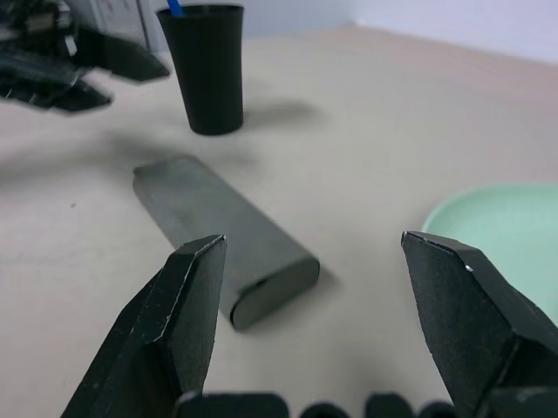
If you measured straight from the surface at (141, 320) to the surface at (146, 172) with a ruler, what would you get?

My estimate is 197 mm.

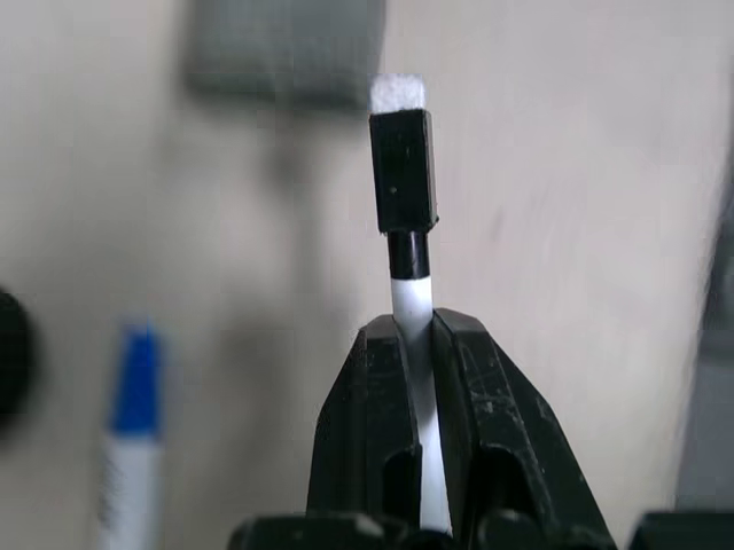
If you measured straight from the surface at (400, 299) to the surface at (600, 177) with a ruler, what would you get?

My estimate is 115 mm.

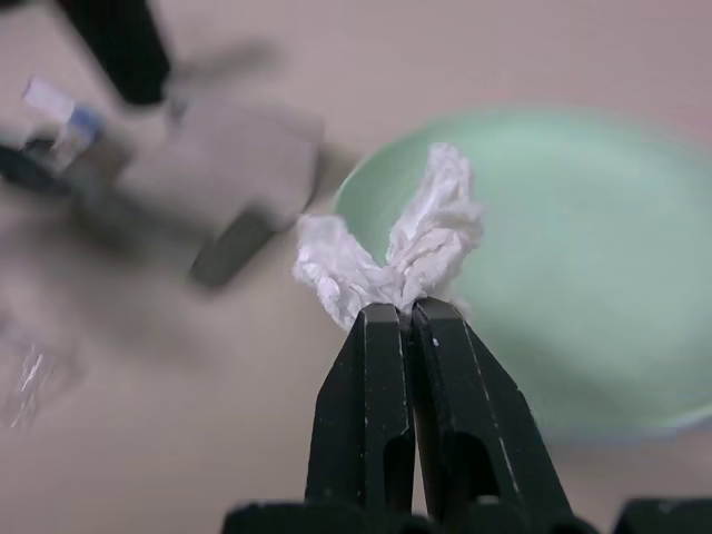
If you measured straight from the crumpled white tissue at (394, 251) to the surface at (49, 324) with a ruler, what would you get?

My estimate is 218 mm.

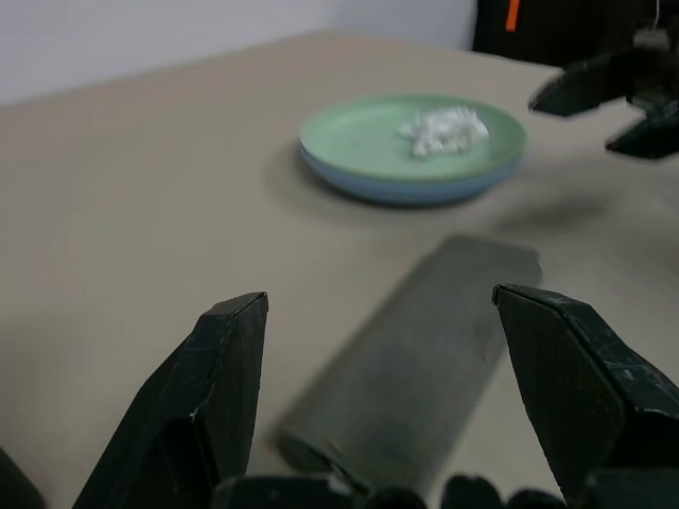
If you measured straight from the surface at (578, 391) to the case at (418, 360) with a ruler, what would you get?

My estimate is 125 mm.

